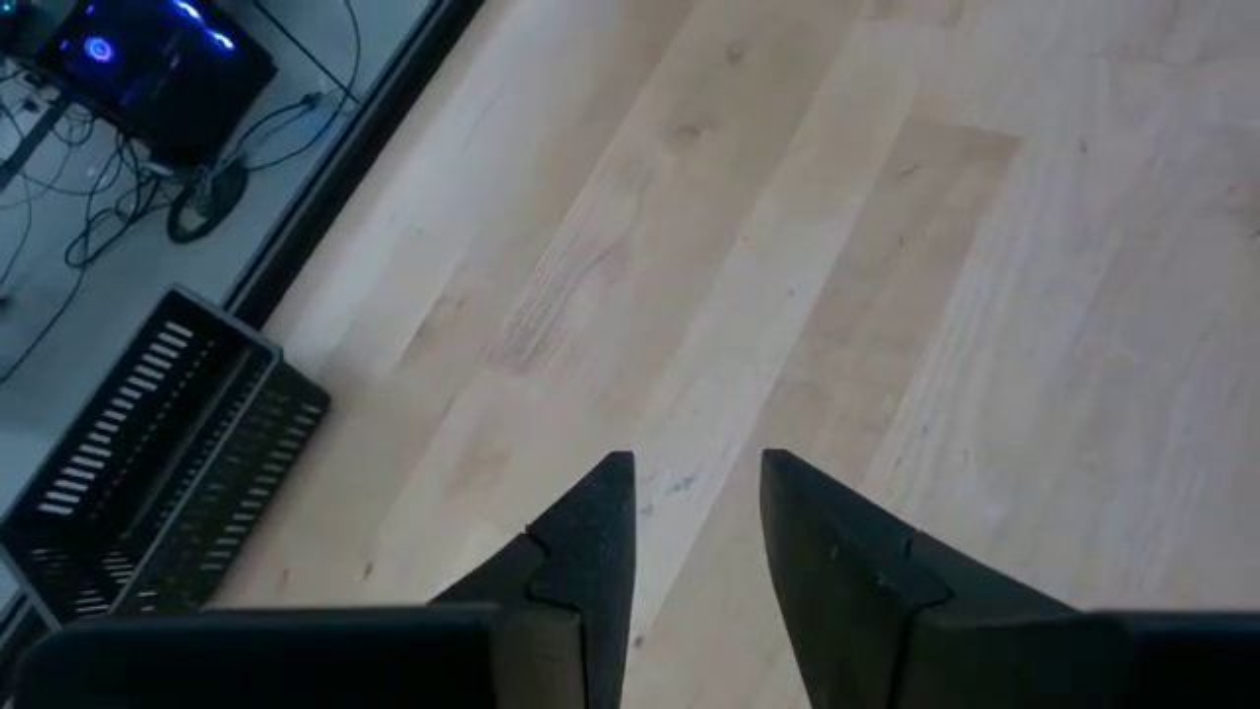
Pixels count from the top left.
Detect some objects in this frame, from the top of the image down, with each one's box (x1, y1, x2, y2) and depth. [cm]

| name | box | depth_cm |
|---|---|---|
| black cable | [165, 160, 248, 244] | 195.0 |
| black plastic basket | [0, 290, 329, 626] | 36.4 |

